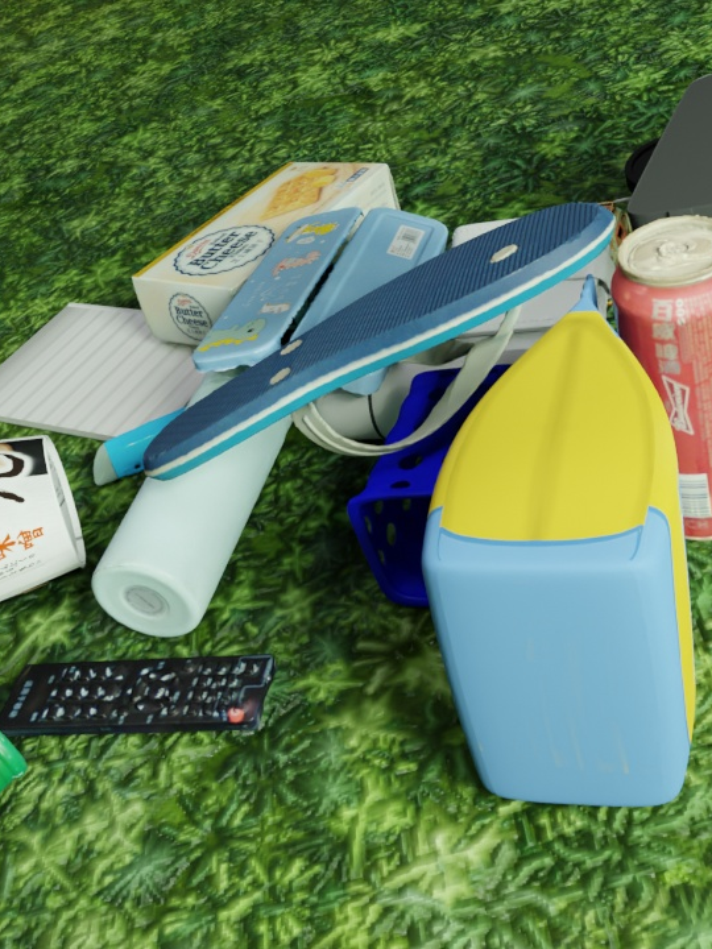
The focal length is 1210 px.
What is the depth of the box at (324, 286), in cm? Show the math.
Opposite edges: (195, 367), (440, 223)
True span across the line of sight: about 18.8 cm
Apparent span = sqrt((440 - 195)^2 + (367 - 223)^2) = 284 px
Distance from the camera = focal length * true span / apparent span = 1210 * 18.8 / 284 = 80.1 cm
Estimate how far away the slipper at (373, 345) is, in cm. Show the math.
Opposite edges: (147, 449), (613, 215)
True span across the line of sight: about 28.4 cm
Apparent span = sqrt((613 - 147)^2 + (449 - 215)^2) = 521 px
Distance from the camera = focal length * true span / apparent span = 1210 * 28.4 / 521 = 66.0 cm
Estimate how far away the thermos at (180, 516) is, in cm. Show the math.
Opposite edges: (274, 423), (172, 637)
True span across the line of sight: about 14.6 cm
Apparent span = sqrt((274 - 172)^2 + (637 - 423)^2) = 237 px
Distance from the camera = focal length * true span / apparent span = 1210 * 14.6 / 237 = 74.5 cm
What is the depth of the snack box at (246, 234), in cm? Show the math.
Opposite edges: (146, 323), (383, 164)
True span across the line of sight: about 22.5 cm
Apparent span = sqrt((383 - 146)^2 + (323 - 164)^2) = 285 px
Distance from the camera = focal length * true span / apparent span = 1210 * 22.5 / 285 = 95.5 cm
